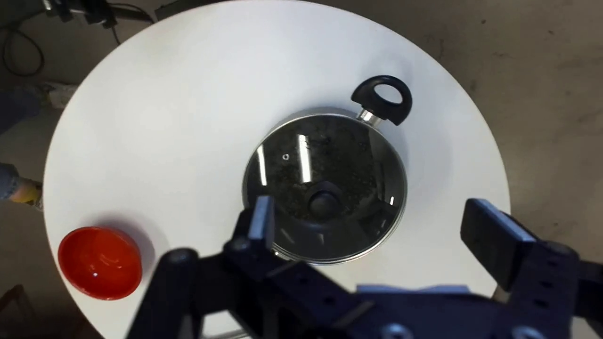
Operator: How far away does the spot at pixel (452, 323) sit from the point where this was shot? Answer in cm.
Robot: approximately 8.6 centimeters
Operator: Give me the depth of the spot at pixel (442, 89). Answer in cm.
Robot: approximately 57.7 centimeters
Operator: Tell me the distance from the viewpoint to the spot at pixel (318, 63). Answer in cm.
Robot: approximately 57.2 centimeters
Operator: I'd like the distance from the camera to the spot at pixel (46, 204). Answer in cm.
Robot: approximately 70.1 centimeters
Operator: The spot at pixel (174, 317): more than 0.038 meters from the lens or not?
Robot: yes
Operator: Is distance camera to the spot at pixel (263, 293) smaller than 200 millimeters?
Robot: yes
